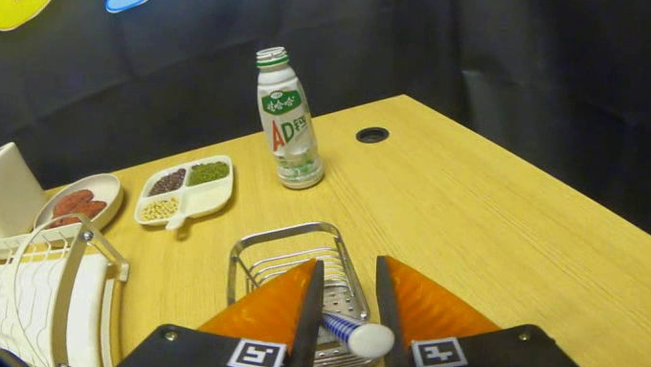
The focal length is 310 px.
The actual distance between the wooden bench at pixel <500, 233> and the drink bottle at pixel <289, 123> is close to 260 mm.
The distance between the camera and the drink bottle at pixel <289, 123> comes out to 347 mm.
Between point <408, 206> and the wooden bench at pixel <500, 233>, the more distant from the lens is point <408, 206>.
The estimated depth of point <440, 23> from the camera is 680 mm.
The distance between the camera and point <98, 41> comes out to 490 mm.
Comparing point <349, 143> with point <469, 63>, the object at greater depth is point <469, 63>.
The real-world distance between point <469, 63> and point <605, 233> is approximately 652 mm.
